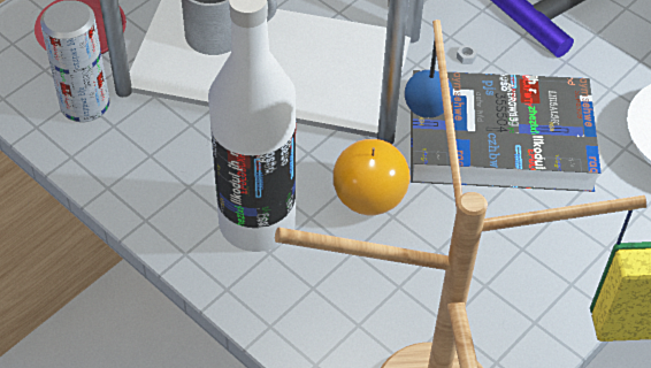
**How far apart are the nut at pixel (466,51) and the ball at pixel (426,94) in real space, point to point (cm)? Answer in a sentence.**
I get 37 cm.

**If I'm looking through this camera, how far away is the ball at pixel (426,94) (cm)? Tell me briefly.**
Depth: 96 cm.

**How far is the nut at pixel (466,51) from me, looking through this camera (cm)? Tell me briefly.**
Roughly 132 cm.

**How much farther than the point at (336,33) is the point at (82,253) from the camera (cm)? Answer in a sentence.**
The point at (82,253) sits 69 cm further back.

